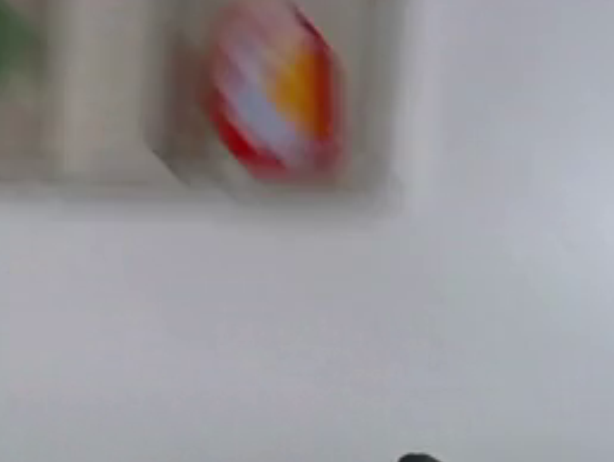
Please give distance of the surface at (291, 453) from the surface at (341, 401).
about 2.9cm
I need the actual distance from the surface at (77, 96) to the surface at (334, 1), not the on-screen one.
about 11.6cm
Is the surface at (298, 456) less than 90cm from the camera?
yes
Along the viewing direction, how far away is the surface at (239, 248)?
about 38.5cm
